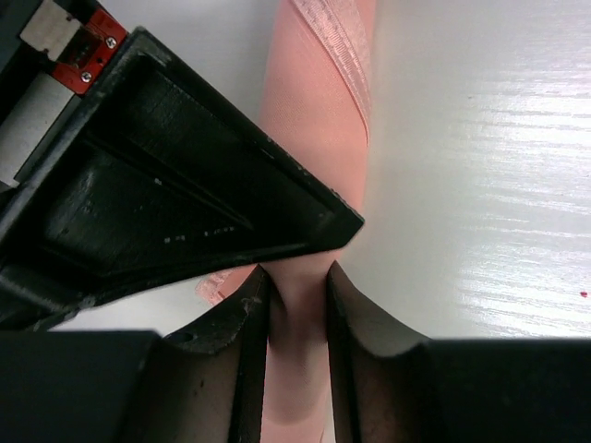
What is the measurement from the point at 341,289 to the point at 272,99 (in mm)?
68

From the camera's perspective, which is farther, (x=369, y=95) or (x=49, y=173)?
(x=369, y=95)

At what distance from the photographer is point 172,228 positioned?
93 millimetres

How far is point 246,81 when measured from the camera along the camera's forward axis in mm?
155

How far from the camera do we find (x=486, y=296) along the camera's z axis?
13.4cm

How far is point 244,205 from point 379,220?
66 millimetres

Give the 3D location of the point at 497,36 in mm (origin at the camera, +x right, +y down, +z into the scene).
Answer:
(67, -64, 122)

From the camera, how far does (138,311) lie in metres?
0.20

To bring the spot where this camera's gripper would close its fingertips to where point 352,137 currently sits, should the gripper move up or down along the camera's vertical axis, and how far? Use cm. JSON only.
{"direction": "up", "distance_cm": 4.9}

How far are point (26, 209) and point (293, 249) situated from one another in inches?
2.58

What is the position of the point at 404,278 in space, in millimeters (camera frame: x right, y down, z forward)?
(41, 22, 144)

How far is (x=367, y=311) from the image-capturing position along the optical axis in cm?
9.5

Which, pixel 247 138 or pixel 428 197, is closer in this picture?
pixel 247 138

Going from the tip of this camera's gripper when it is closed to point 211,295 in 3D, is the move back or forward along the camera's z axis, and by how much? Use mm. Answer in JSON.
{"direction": "forward", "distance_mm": 25}

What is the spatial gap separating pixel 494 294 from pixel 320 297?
64 millimetres

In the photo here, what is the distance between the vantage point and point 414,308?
14.4cm

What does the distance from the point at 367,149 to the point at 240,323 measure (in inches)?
3.37

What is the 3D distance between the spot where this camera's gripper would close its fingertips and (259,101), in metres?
0.07

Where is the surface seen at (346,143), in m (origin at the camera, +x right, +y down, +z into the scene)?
(0.016, -0.028, 0.126)

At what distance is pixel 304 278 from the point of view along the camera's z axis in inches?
5.11

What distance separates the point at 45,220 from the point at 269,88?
0.08 meters

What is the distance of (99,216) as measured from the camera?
3.46 inches

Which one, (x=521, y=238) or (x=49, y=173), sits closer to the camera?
(x=49, y=173)

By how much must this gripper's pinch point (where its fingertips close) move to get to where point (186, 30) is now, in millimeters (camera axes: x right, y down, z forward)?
(-50, -105, 13)

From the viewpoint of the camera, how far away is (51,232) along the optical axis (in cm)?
8.6
